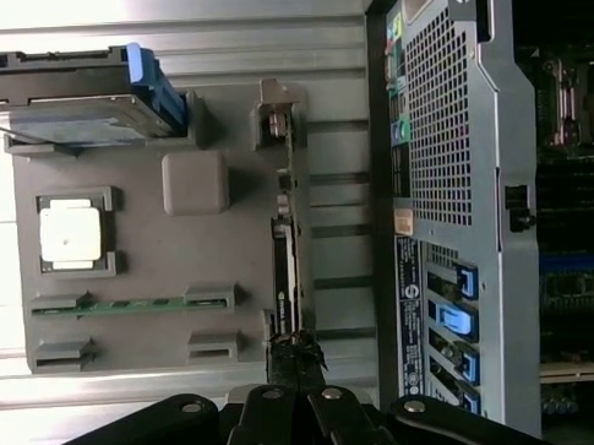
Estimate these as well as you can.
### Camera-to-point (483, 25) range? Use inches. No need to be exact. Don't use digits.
nine inches

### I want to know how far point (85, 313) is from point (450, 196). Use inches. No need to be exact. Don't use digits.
ten inches

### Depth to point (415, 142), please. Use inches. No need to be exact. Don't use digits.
twelve inches

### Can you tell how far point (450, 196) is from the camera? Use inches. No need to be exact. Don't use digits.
ten inches

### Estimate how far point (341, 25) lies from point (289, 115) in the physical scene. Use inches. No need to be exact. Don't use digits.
five inches

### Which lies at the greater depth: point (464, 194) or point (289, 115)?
point (289, 115)

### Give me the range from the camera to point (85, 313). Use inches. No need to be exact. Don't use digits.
thirteen inches

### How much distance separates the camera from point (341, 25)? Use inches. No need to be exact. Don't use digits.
fourteen inches

